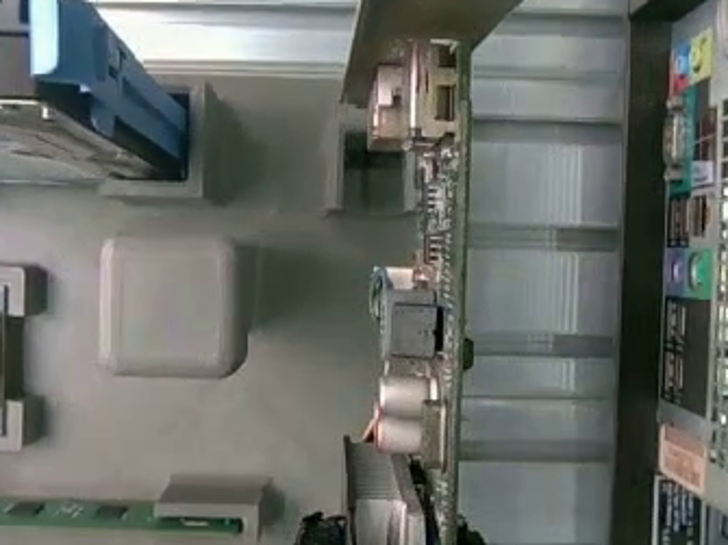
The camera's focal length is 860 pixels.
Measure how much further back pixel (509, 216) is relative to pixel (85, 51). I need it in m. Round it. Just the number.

0.16

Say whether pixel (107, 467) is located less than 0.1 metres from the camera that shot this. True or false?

false

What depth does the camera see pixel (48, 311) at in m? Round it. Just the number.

0.31

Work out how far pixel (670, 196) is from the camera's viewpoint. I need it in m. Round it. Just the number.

0.30

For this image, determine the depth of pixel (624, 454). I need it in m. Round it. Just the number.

0.30

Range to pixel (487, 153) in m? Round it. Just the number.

0.32

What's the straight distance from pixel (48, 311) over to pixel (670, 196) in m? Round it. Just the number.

0.22

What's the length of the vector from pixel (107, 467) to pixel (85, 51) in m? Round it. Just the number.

0.19

